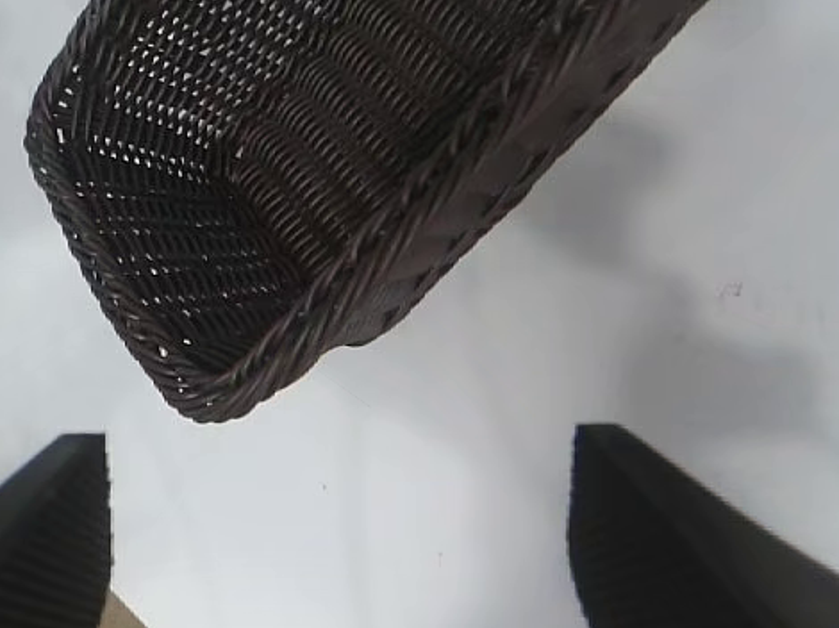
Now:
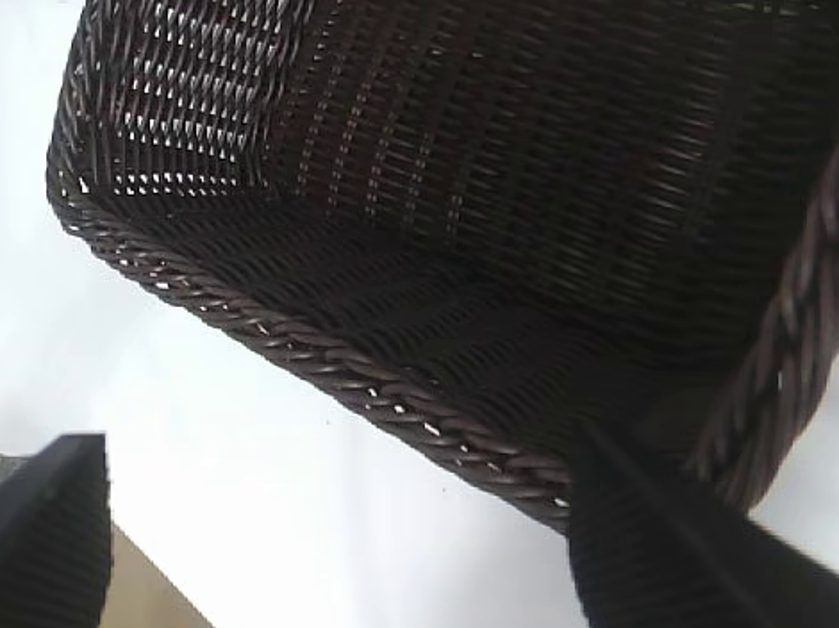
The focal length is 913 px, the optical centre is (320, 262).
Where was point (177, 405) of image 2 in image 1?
[175, 469]
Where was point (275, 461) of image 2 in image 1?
[274, 525]
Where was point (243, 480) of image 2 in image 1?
[242, 545]
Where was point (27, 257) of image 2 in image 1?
[26, 320]
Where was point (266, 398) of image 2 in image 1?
[264, 461]
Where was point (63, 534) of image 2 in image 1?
on the gripper
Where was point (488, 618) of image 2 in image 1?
out of view
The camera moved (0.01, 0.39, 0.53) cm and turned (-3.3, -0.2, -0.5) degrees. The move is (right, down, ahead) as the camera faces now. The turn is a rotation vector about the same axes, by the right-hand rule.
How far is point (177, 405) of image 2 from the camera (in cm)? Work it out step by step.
Same point in image 1: (175, 469)
Lens distortion: small
Without the rotation = (175, 469) rotated by (3.3, 0.2, 0.5) degrees = (178, 413)
Parallax in y = 413 - 405 = 8 px, too small to triangulate
Depth: about 44.0 cm
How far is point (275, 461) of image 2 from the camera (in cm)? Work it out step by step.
Same point in image 1: (274, 525)
Lens distortion: small
Without the rotation = (274, 525) rotated by (3.3, 0.2, 0.5) degrees = (276, 468)
Parallax in y = 468 - 461 = 7 px, too small to triangulate
Depth: about 39.7 cm
